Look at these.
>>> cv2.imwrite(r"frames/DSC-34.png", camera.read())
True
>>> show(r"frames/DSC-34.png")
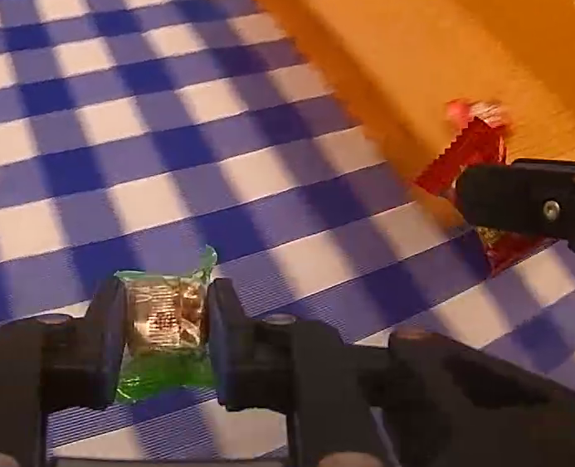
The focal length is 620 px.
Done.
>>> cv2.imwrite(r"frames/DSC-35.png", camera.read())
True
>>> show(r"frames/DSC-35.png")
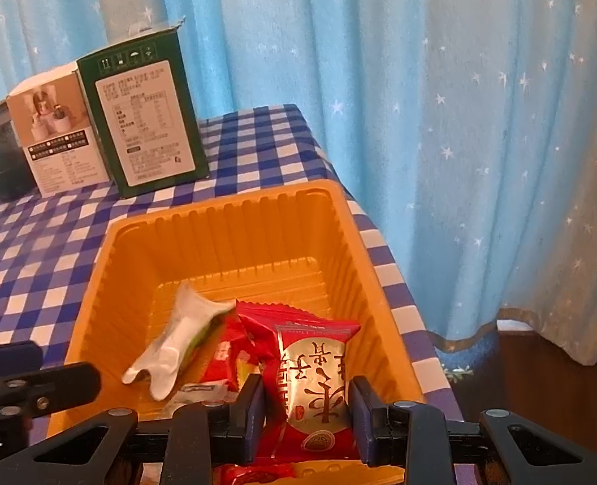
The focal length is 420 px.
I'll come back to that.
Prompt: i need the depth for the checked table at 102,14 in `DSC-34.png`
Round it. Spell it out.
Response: thirty-five centimetres

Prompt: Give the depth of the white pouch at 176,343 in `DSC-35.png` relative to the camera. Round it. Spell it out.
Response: thirty centimetres

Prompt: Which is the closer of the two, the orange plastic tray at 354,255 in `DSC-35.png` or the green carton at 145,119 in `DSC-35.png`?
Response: the orange plastic tray

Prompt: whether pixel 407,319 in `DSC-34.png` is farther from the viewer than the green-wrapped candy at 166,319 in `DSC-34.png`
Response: yes

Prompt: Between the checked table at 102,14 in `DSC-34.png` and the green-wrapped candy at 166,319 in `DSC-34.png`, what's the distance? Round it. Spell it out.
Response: twenty-seven centimetres

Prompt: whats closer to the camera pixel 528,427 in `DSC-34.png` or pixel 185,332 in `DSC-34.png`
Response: pixel 528,427 in `DSC-34.png`

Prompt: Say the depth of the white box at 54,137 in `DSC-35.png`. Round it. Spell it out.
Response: fifty-five centimetres

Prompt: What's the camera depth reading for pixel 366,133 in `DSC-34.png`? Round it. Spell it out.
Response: thirty-three centimetres

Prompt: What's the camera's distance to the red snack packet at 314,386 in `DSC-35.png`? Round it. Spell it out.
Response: twelve centimetres

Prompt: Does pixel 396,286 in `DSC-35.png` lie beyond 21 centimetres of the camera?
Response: yes

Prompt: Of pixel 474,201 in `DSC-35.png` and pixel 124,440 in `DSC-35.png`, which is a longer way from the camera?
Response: pixel 474,201 in `DSC-35.png`

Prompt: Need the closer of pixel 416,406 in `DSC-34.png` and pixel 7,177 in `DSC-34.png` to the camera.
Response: pixel 416,406 in `DSC-34.png`

